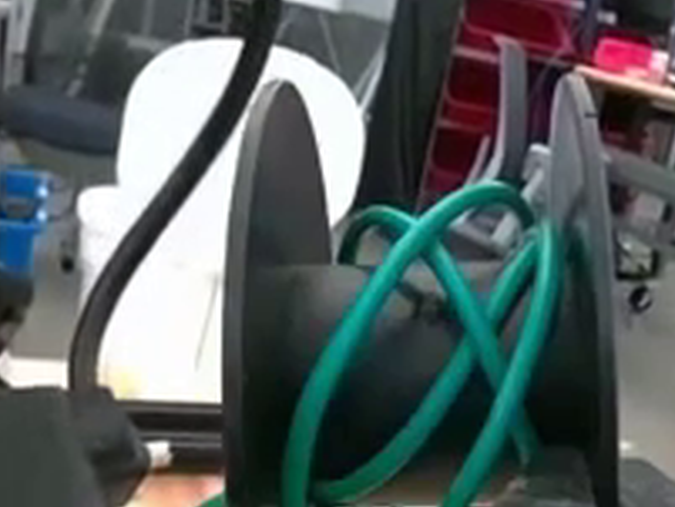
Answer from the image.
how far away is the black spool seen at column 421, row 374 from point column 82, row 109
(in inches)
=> 136.5 in
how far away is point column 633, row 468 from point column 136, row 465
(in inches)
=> 6.0 in
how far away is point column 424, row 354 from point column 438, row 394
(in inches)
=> 0.2 in
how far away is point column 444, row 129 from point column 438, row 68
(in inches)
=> 10.8 in
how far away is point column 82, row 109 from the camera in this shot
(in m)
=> 3.464 m
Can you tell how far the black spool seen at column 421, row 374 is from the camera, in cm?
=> 11.1 cm
